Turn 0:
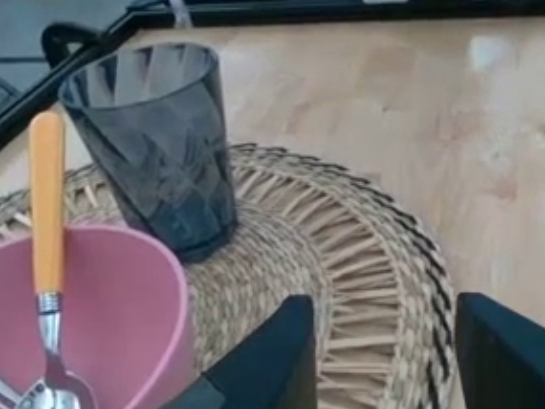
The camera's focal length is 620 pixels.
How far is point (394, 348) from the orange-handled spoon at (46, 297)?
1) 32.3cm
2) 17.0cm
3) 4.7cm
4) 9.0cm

2)

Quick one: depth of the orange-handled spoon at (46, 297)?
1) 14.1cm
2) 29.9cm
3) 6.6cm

2)

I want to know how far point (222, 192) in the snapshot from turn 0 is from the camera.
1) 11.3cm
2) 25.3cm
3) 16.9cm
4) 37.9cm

4)

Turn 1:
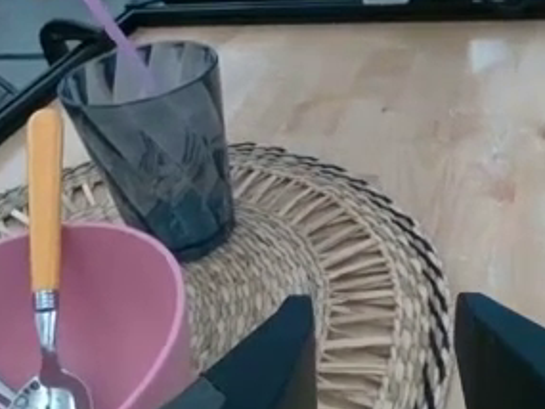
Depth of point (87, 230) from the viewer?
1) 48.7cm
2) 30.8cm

2)

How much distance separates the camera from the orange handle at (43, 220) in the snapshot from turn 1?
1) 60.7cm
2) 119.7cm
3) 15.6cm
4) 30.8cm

4)

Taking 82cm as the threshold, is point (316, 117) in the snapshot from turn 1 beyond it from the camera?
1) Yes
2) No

2)

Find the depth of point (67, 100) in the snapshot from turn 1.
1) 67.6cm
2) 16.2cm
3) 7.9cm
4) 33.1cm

4)

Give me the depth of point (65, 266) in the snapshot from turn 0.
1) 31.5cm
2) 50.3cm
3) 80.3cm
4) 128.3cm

1)

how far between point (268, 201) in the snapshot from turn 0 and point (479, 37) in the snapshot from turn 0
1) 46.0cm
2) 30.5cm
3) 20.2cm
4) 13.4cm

2)

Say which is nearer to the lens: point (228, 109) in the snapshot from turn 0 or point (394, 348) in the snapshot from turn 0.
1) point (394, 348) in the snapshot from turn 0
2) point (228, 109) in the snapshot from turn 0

1)

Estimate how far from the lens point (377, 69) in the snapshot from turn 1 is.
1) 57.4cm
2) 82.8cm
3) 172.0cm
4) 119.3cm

1)

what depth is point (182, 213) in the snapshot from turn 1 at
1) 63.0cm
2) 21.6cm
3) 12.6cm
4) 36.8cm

4)

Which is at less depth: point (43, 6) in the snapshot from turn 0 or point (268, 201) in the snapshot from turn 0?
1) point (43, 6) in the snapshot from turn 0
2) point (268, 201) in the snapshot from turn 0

2)

